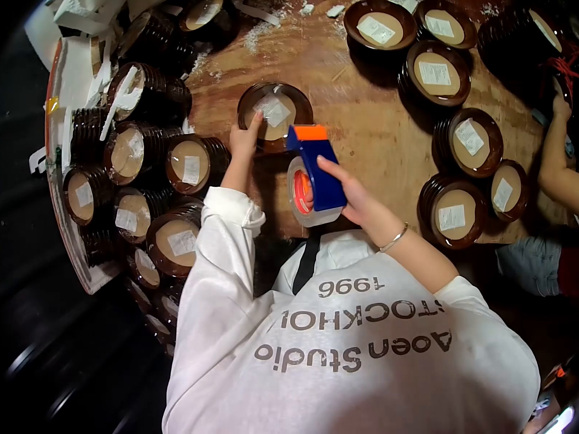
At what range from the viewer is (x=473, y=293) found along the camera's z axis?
0.23 m

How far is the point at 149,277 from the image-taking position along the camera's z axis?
0.55m

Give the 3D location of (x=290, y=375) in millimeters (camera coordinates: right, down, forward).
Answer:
(-2, 145, 165)

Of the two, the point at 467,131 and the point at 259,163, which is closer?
the point at 467,131

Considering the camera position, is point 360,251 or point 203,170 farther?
point 203,170

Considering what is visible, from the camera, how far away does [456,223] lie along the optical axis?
15.46 inches

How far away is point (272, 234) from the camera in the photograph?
1.999 feet

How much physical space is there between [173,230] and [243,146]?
237 millimetres

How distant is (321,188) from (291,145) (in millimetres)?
94

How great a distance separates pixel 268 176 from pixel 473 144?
504 millimetres

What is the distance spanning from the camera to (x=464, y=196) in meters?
0.37

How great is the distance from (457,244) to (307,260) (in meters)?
0.31

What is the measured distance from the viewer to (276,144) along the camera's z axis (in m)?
0.45

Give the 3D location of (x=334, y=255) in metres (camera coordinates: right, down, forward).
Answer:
(0.087, 0.075, 0.417)

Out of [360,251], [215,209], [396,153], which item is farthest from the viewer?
[396,153]

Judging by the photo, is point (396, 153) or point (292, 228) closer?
point (396, 153)

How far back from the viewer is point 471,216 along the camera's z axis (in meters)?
0.37

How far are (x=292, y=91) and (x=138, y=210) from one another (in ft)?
1.52

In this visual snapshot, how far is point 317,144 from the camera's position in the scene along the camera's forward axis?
33.4 cm

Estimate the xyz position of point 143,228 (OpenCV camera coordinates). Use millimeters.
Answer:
(-375, 28, 481)

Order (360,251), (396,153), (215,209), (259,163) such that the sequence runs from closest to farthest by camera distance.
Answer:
(215,209) < (360,251) < (396,153) < (259,163)

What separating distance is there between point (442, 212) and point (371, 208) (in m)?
0.23

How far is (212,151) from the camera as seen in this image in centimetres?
47.6
